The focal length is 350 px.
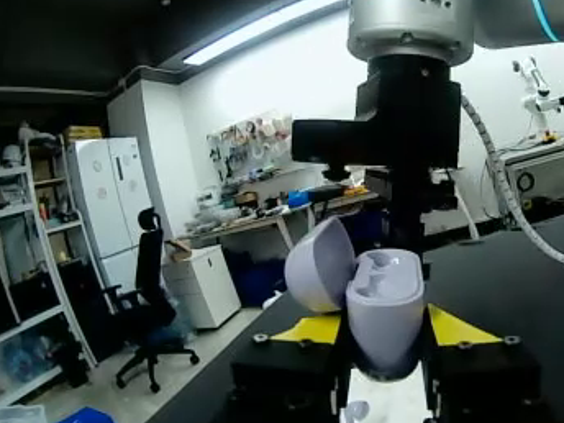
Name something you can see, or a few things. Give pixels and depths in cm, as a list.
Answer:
- case (384, 317): 9.6 cm

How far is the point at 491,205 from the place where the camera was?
8.568ft

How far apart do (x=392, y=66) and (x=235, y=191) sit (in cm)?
359.3

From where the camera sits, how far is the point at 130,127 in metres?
3.645

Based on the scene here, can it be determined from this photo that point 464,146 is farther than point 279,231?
No

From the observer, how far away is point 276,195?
11.525ft

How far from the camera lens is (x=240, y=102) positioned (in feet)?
11.831

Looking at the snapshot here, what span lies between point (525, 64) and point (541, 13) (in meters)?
2.585

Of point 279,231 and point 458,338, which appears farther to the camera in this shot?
point 279,231

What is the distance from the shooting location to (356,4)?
0.208 m

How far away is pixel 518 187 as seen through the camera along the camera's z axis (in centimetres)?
211.9

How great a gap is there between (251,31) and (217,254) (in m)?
2.035

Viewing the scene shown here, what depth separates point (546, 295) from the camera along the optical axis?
30.1 cm

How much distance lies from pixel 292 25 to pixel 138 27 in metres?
1.956

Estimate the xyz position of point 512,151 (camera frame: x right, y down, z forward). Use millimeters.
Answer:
(1567, -404, 1974)

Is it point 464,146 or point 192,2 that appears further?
point 192,2

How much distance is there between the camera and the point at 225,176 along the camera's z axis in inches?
149.55

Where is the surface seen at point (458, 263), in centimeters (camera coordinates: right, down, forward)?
(28.6, 9.2, 51.6)
